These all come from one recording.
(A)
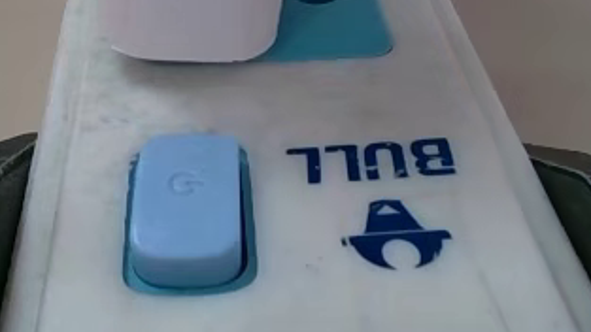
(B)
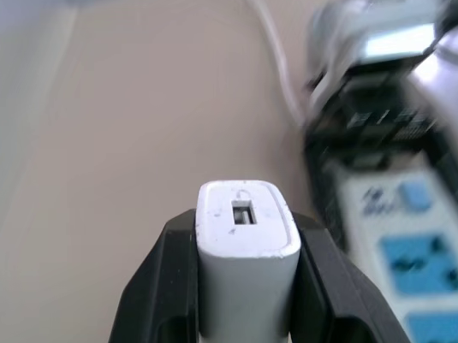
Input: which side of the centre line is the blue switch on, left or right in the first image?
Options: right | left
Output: left
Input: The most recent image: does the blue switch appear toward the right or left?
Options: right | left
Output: right
